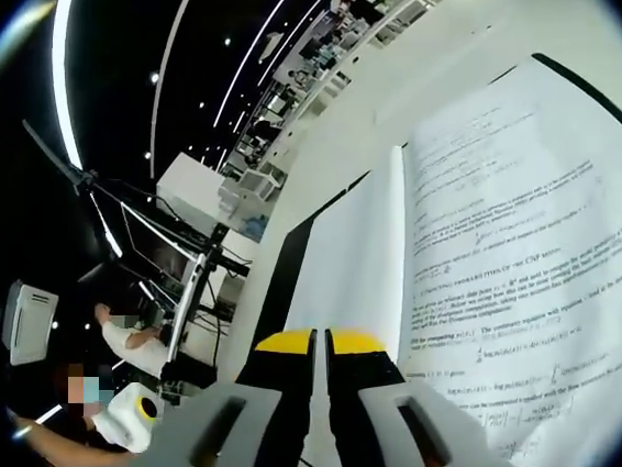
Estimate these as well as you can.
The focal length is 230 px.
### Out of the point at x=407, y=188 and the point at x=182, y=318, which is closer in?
the point at x=407, y=188

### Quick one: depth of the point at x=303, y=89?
453.6 cm

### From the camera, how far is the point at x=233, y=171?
495.6 cm

